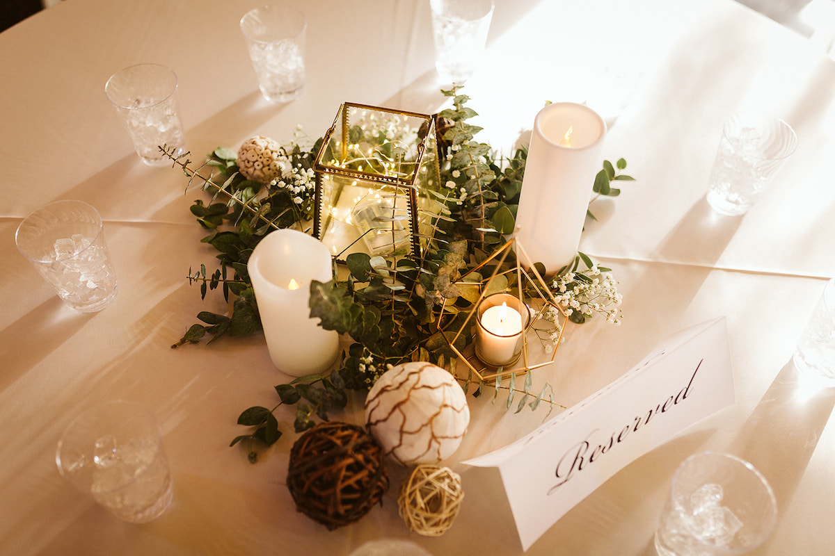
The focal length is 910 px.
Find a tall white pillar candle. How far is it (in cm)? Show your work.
Location: (558, 183)
Endpoints: (546, 271), (573, 103)
Size in pixels = sqrt((573 - 546)**2 + (271 - 103)**2) = 170 px
Actual size ~ 16.7 cm
Distance from the camera = focal length * actual size / size in pixels = 910 * 16.7 / 170 = 89.4 cm
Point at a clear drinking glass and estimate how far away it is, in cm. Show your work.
Location: (117, 460)
Endpoints: (81, 413), (159, 515)
Size in pixels = sqrt((159 - 81)**2 + (515 - 413)**2) = 128 px
Actual size ~ 11.2 cm
Distance from the camera = focal length * actual size / size in pixels = 910 * 11.2 / 128 = 79.6 cm
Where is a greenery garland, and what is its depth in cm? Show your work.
Location: (377, 283)
Endpoints: (191, 280), (608, 270)
Size in pixels = sqrt((608 - 191)**2 + (280 - 270)**2) = 417 px
Actual size ~ 43.3 cm
Distance from the camera = focal length * actual size / size in pixels = 910 * 43.3 / 417 = 94.5 cm
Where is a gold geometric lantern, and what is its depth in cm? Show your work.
Location: (378, 183)
Endpoints: (371, 254), (383, 109)
Size in pixels = sqrt((383 - 371)**2 + (254 - 109)**2) = 145 px
Actual size ~ 15.3 cm
Distance from the camera = focal length * actual size / size in pixels = 910 * 15.3 / 145 = 96.0 cm
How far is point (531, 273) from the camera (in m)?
0.950
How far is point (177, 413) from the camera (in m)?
0.874
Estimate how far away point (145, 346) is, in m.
0.923
